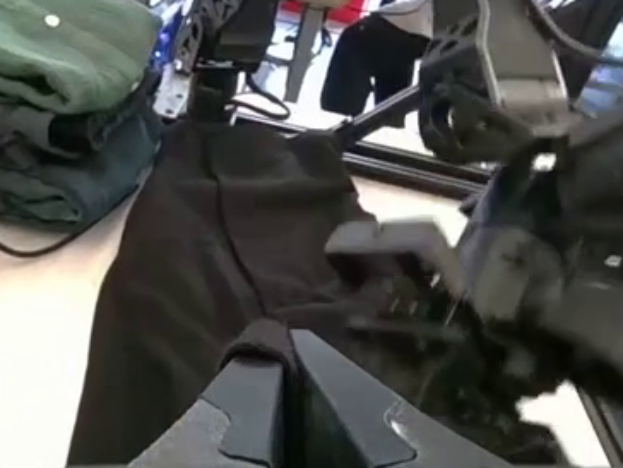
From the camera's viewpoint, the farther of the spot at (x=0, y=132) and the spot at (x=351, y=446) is the spot at (x=0, y=132).
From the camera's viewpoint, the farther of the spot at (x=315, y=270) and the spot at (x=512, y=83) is the spot at (x=315, y=270).
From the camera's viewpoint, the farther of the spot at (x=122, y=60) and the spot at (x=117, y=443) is the spot at (x=122, y=60).
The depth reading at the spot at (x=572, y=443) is 0.423 m.
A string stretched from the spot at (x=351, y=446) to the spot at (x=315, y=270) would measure 0.431 m.
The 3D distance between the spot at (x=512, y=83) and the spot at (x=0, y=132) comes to 0.362 m.
